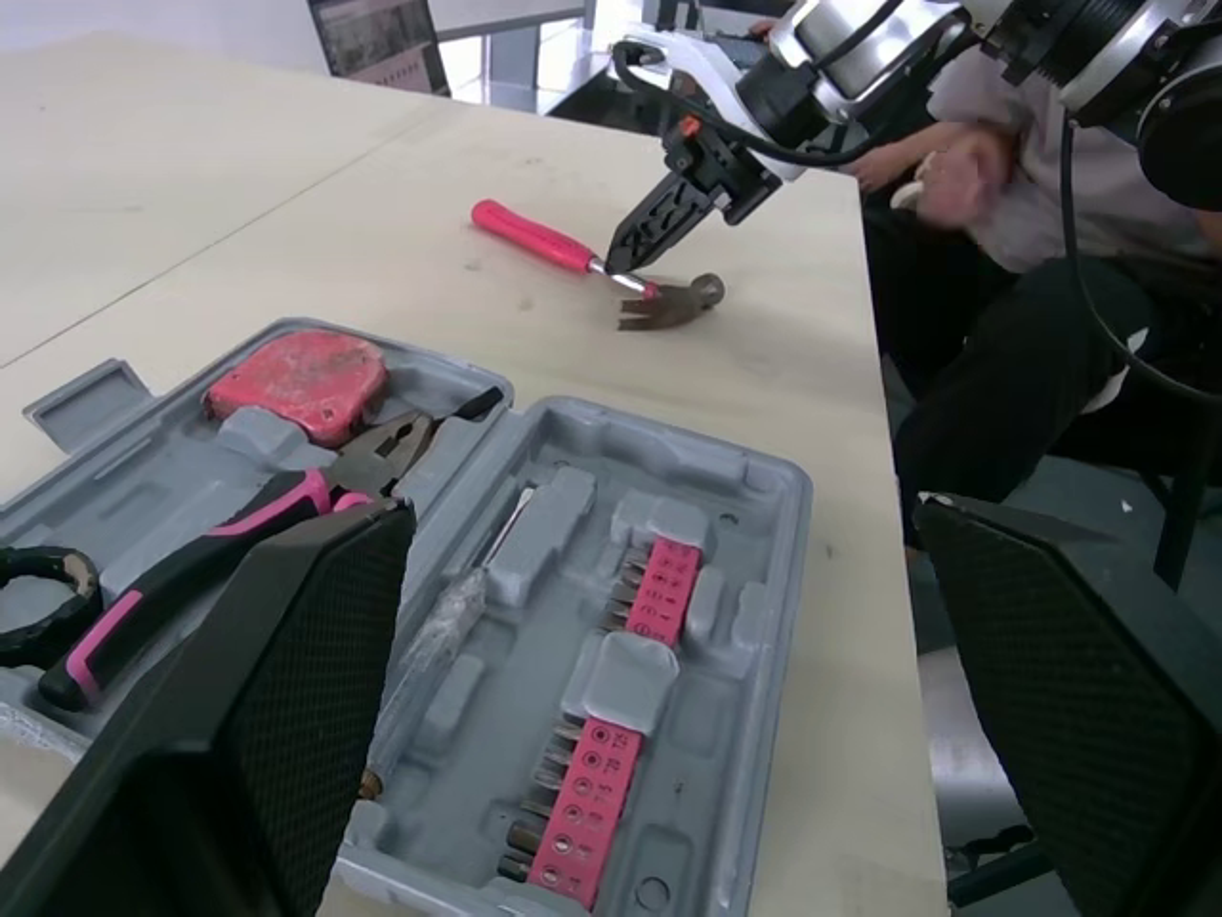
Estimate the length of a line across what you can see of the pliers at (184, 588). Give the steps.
Physical size ≈ 15.3 cm
Endpoints: (40, 691), (428, 416)
Size in the image = √((428 − 40)² + (691 − 416)²) = 476 px
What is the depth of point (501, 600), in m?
0.24
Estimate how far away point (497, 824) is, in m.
0.19
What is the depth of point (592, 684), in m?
0.21
